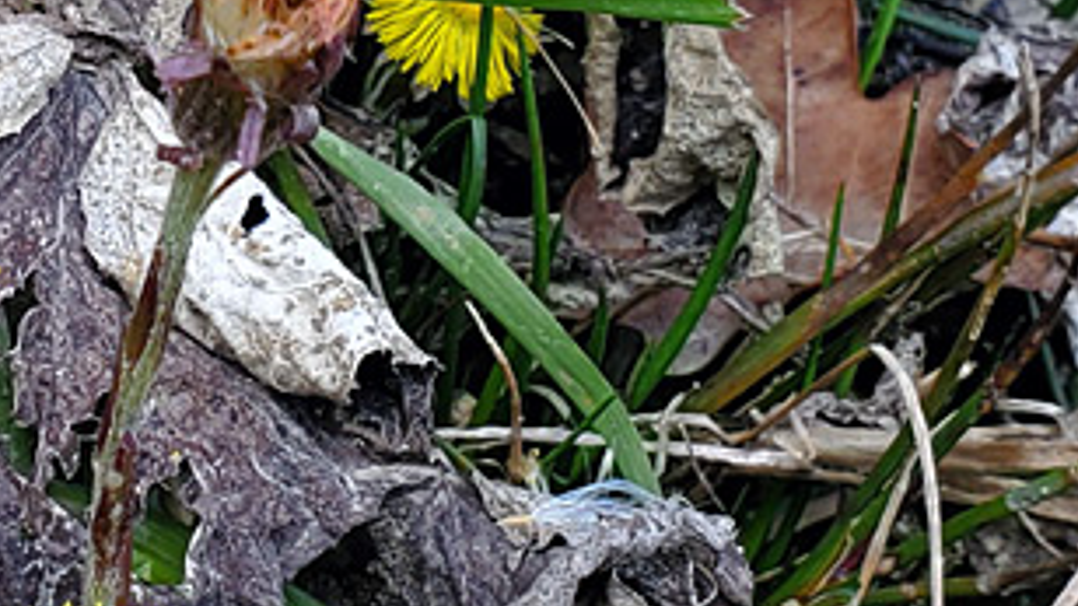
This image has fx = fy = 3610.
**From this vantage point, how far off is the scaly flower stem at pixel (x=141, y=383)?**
About 23.5 cm from the camera.

